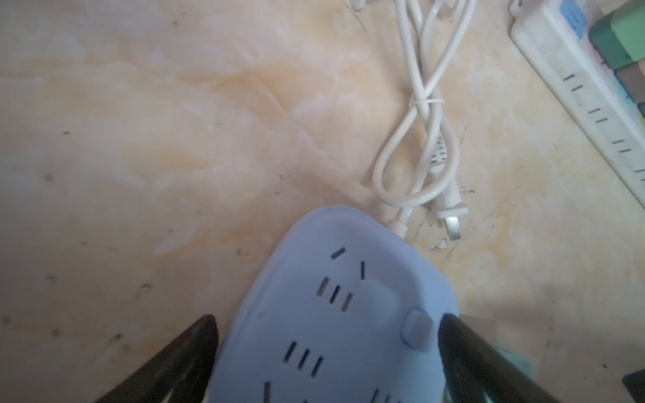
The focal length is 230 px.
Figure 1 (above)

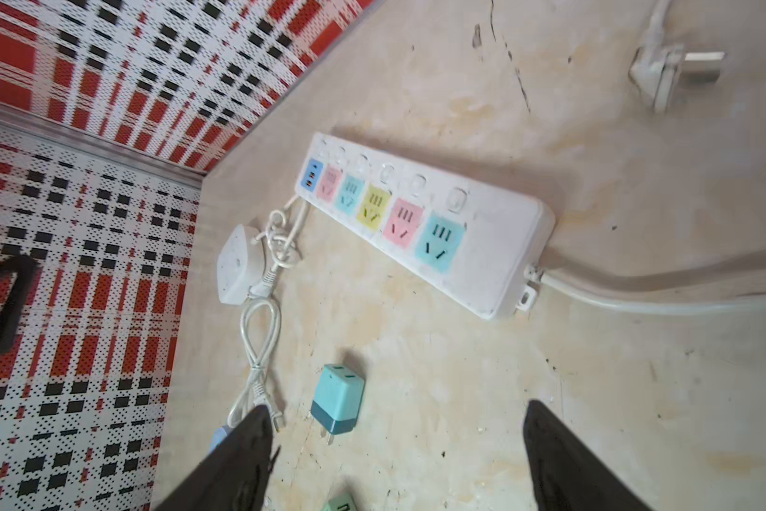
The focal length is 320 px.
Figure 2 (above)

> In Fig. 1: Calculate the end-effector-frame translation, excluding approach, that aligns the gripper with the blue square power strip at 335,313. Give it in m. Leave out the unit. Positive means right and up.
(+0.004, +0.011)
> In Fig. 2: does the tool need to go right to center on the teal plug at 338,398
nope
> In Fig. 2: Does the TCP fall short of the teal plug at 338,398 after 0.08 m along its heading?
yep
